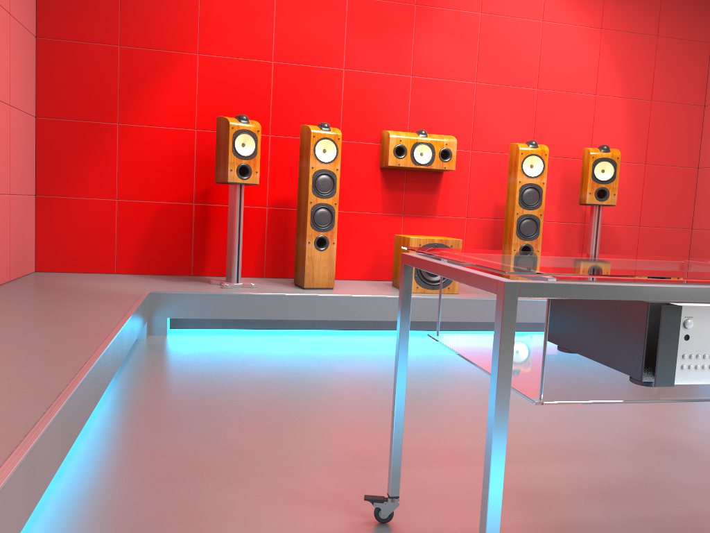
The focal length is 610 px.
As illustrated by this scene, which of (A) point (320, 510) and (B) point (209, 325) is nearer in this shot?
(A) point (320, 510)

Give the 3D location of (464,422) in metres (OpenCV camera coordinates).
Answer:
(0.41, 0.58, 2.30)

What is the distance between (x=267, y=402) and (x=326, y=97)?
2.59 metres

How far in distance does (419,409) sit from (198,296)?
1627 millimetres

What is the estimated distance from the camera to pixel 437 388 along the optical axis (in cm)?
273

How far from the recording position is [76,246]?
161 inches

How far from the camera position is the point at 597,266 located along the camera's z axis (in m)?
1.15

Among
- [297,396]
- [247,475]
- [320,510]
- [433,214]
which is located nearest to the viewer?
[320,510]

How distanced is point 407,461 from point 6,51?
311cm

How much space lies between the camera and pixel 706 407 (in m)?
2.65

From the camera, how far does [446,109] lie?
14.9 feet

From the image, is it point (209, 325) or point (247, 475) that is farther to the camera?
point (209, 325)

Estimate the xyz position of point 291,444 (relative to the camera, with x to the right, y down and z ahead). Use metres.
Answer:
(-0.21, 0.58, 2.00)

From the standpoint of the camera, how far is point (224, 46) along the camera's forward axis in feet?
13.6

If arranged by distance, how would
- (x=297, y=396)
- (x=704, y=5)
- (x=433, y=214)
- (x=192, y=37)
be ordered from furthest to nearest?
(x=704, y=5) → (x=433, y=214) → (x=192, y=37) → (x=297, y=396)

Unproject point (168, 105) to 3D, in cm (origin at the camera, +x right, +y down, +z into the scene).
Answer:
(-125, -108, 412)

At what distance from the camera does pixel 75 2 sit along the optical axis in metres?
3.94

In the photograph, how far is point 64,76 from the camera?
3964 mm

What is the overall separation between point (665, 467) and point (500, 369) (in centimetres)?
137

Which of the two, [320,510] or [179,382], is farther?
[179,382]

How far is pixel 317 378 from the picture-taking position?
2.79 meters

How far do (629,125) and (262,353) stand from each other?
3.52 m

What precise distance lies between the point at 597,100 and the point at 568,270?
4.26m
